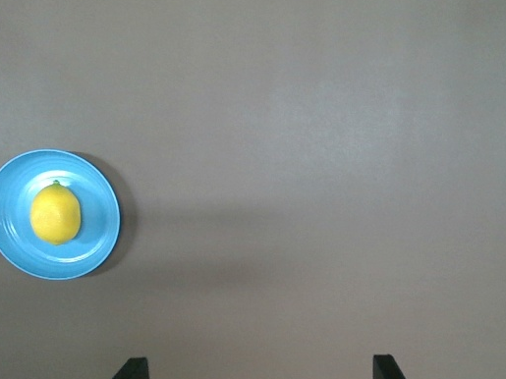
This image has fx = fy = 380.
Range to the blue plate seen at (x=98, y=222)? I need it in m. Number only. -> 0.583
How wide is the lemon seen at (x=57, y=213), so I know how far to open the claw? I need it in m. Number only. -> 0.076
How far away does the lemon seen at (x=57, y=213) sit from the point where this was shot? I need it in m. Number only. -> 0.526
